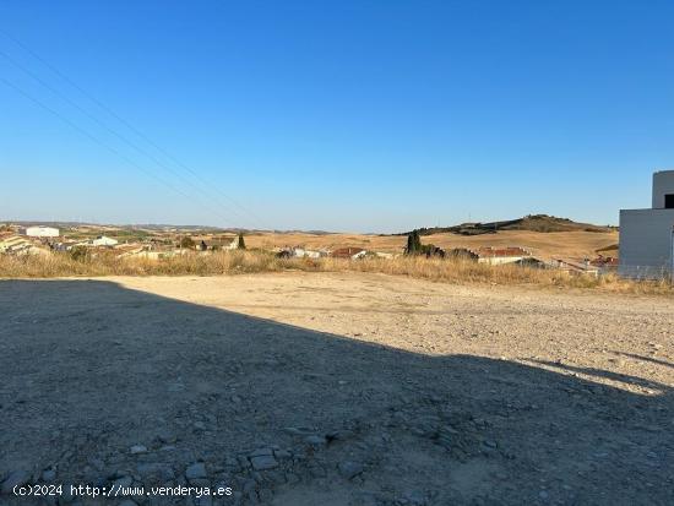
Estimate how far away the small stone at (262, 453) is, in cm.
343.8
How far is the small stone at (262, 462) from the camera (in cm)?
330.3
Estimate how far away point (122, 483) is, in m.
2.984
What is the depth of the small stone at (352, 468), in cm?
329.5
